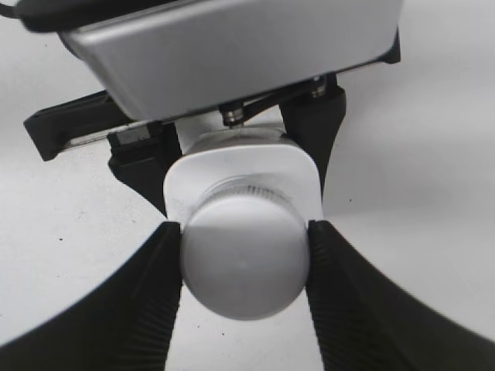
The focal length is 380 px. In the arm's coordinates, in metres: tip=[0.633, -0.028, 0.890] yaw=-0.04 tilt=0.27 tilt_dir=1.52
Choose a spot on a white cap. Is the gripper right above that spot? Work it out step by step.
White cap: at (244, 256)
Spot straight below the gripper: (245, 250)
Gap right in the image ≈ -0.001 m
Gap up in the image ≈ 0.002 m
Image right, in the arm's axes = (cos(yaw), sin(yaw)) = (cos(-0.04), sin(-0.04)) = (0.999, -0.040)
Image up, in the arm's axes = (-sin(yaw), cos(yaw)) = (0.040, 0.999)
Move = gap right × image right + gap up × image up = -0.001 × (0.999, -0.040) + 0.002 × (0.040, 0.999) = (-0.001, 0.002) m
Goal = tip + move = (0.633, -0.028) + (-0.001, 0.002) = (0.632, -0.026) m
Length of the move = √((-0.001)² + 0.002²) = 0.002 m
Lined up (within 0.02 m)? 0.002 < 0.02, so yes
